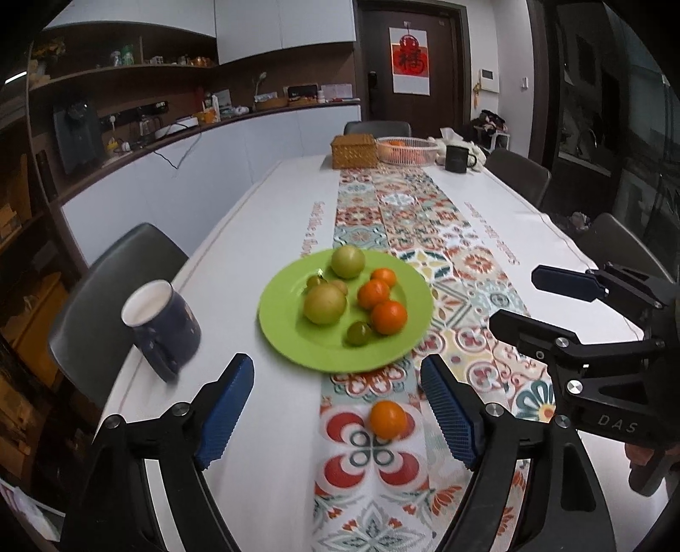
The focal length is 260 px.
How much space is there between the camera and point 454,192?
0.652m

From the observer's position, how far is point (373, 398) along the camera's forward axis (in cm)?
24.3

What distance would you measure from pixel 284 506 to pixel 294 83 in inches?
93.51

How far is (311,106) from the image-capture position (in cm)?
155.5

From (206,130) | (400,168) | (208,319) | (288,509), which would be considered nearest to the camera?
(288,509)

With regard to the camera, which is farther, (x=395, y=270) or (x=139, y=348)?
(x=395, y=270)

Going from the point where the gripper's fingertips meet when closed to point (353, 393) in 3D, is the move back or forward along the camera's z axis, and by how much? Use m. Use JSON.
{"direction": "forward", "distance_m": 0.119}

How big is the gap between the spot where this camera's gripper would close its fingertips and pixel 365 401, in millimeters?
139

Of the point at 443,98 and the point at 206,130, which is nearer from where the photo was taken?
the point at 206,130

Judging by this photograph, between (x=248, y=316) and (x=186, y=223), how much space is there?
3.457 feet

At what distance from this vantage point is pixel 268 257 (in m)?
0.451

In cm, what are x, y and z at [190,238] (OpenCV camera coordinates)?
(-74.2, -25.5, 115.4)

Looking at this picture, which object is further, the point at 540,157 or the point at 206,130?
the point at 540,157

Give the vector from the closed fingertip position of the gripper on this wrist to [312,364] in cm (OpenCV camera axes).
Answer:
(-2.5, 4.2, 12.7)

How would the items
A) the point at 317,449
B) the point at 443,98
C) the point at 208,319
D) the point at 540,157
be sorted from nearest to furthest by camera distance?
the point at 317,449 < the point at 208,319 < the point at 540,157 < the point at 443,98

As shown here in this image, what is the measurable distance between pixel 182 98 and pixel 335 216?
1.946 meters

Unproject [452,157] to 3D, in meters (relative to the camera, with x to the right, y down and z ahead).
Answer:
(0.408, -0.466, 0.777)

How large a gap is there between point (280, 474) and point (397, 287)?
0.270 m

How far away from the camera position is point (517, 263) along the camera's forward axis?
393mm

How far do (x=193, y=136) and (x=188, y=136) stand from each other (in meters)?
0.043

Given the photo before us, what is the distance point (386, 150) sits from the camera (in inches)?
34.03

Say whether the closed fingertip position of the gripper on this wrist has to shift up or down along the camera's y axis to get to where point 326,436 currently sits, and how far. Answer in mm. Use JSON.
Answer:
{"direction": "down", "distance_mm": 103}

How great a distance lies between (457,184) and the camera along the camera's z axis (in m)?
0.703

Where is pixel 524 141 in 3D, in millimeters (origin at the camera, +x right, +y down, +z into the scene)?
(1407, -1109, 1354)

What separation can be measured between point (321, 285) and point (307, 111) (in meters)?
1.813

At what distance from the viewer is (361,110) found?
1599 millimetres

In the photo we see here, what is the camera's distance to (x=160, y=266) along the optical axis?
1.447 feet
